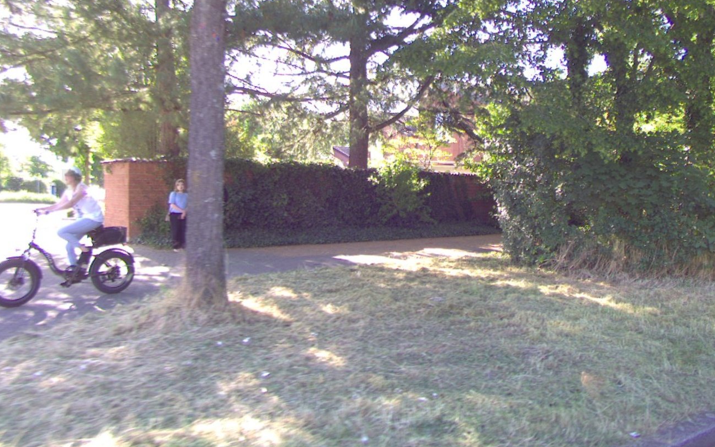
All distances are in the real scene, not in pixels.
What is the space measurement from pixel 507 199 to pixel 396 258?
2664 millimetres

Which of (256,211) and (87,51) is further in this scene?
(256,211)

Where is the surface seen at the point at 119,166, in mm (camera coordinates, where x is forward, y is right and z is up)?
(14133, -5956, 1397)

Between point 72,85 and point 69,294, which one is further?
point 72,85

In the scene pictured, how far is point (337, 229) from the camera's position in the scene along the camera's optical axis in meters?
15.4

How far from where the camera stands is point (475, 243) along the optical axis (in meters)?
14.9

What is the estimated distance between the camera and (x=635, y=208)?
8.36m

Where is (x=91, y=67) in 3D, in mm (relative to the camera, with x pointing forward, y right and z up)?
(11264, -5337, 3027)

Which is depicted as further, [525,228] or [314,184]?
[314,184]

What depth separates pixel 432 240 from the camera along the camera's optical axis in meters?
15.2

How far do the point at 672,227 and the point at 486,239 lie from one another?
25.5ft

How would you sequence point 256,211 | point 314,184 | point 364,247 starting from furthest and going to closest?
point 314,184, point 256,211, point 364,247

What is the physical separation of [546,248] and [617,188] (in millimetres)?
1716

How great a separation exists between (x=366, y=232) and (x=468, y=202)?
6683 millimetres

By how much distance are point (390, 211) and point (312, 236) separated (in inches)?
140

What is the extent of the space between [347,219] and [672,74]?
35.3 feet

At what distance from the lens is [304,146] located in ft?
71.8

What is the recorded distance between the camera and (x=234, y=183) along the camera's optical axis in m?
15.1

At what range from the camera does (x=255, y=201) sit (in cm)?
1506

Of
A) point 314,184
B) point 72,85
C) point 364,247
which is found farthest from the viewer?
point 314,184

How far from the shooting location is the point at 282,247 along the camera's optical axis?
12.9 meters

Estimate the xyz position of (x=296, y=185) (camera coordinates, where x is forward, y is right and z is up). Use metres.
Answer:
(16.05, -1.77, 1.07)

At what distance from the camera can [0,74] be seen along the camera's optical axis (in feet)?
38.7
